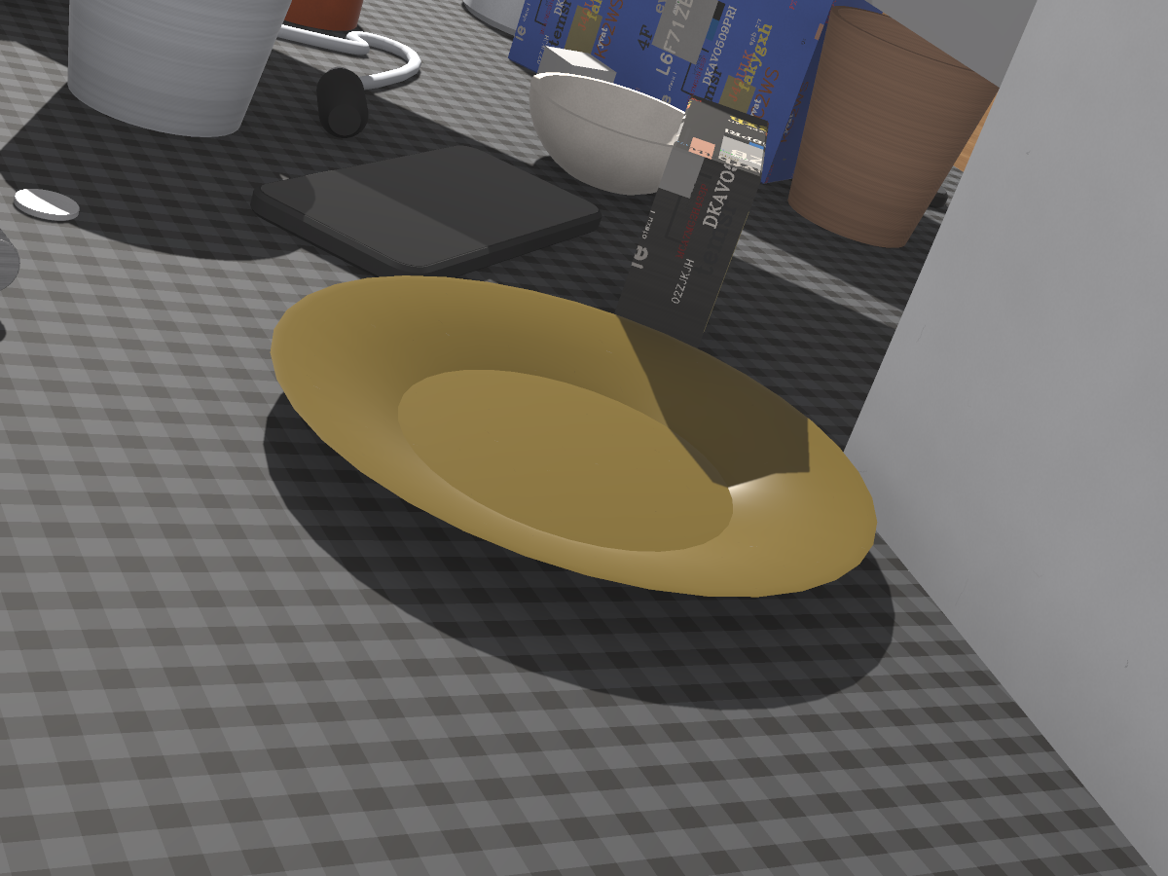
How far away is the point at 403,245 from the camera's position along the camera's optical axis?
54.3 cm

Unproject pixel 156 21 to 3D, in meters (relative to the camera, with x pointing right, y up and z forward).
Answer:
(-0.145, 0.141, 0.568)

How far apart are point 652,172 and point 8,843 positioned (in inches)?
18.10

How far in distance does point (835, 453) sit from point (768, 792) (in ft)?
0.503

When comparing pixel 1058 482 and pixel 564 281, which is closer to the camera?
pixel 1058 482

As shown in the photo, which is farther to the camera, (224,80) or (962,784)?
(224,80)

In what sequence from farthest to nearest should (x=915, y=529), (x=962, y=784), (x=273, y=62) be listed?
(x=273, y=62)
(x=915, y=529)
(x=962, y=784)

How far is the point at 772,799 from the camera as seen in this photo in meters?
0.348

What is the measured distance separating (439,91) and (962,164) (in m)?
3.157

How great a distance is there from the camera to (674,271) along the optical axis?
0.518 meters

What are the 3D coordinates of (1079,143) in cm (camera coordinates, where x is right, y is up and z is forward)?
(12.5, 7.4, 42.3)

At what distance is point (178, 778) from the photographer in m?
0.297

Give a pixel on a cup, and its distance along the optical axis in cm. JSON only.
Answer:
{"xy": [882, 127], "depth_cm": 72.4}

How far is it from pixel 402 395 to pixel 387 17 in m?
0.448

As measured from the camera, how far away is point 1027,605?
0.419 meters

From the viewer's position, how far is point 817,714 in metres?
0.383

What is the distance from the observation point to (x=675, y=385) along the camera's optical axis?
504mm

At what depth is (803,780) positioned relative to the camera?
0.358m
